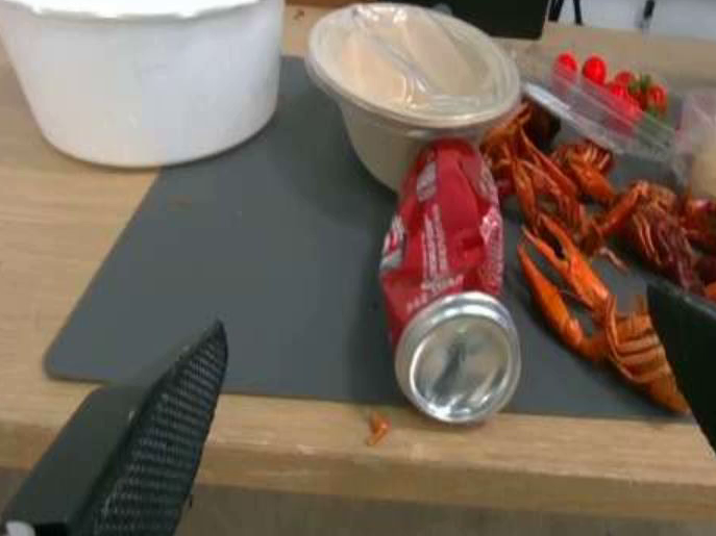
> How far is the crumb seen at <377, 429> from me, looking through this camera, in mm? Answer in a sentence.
The crumb seen at <377, 429> sits 227 millimetres from the camera.
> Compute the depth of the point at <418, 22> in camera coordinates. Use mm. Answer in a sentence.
Seen from the camera, the point at <418, 22> lies at a depth of 426 millimetres.
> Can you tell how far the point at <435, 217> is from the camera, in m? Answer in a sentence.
In camera coordinates, the point at <435, 217> has a depth of 0.270 metres.
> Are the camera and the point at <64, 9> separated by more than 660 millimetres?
No.
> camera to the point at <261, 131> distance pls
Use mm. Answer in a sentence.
From the lens, the point at <261, 131> is about 430 millimetres away.
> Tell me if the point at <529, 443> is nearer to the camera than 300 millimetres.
Yes.
